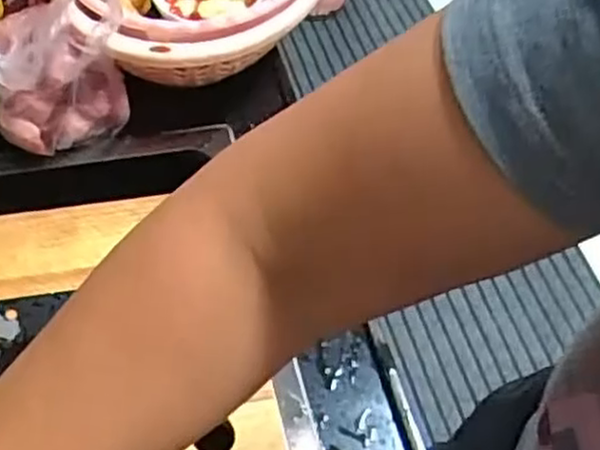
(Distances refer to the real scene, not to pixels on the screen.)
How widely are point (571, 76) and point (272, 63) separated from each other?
0.534 m

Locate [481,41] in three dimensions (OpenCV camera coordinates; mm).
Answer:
(52, -55, 221)

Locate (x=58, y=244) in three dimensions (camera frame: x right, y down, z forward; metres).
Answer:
(-0.199, 0.017, 0.564)

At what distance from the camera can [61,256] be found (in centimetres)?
55.6

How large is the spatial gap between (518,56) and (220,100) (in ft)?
1.770

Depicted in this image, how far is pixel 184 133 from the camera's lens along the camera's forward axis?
2.138 ft

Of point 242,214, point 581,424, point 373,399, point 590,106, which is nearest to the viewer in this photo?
point 590,106

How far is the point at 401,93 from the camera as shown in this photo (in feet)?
0.742

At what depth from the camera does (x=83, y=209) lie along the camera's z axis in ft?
1.915

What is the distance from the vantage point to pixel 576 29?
20.4 centimetres

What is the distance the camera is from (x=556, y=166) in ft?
0.702

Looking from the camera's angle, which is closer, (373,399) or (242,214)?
(242,214)

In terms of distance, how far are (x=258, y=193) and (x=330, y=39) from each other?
156.5 cm

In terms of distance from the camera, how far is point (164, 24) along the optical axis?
589mm

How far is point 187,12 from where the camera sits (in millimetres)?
643

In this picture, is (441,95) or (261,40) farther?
(261,40)

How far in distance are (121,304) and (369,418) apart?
307 mm

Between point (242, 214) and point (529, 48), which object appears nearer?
point (529, 48)

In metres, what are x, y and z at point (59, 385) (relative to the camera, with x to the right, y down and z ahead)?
(-0.088, 0.059, 0.253)

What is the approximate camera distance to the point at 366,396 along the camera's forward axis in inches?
20.98

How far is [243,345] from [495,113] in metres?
0.122

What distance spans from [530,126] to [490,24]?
0.111 feet

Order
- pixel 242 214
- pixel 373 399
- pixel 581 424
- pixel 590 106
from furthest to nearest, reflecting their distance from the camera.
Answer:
pixel 373 399 > pixel 581 424 > pixel 242 214 > pixel 590 106
